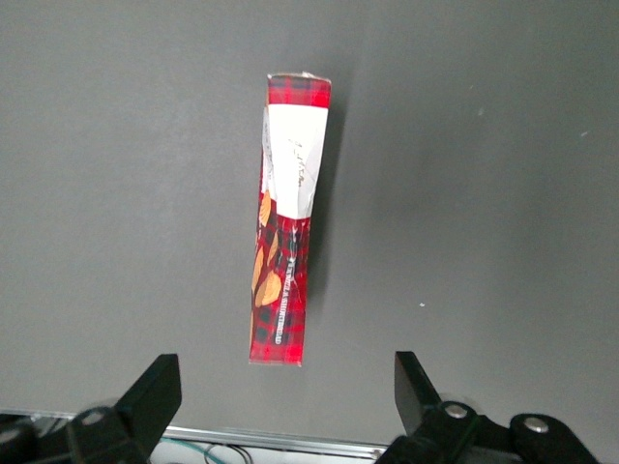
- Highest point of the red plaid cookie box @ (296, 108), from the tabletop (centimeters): 10.8
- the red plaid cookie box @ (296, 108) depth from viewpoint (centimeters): 24.5
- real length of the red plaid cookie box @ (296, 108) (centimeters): 21.4
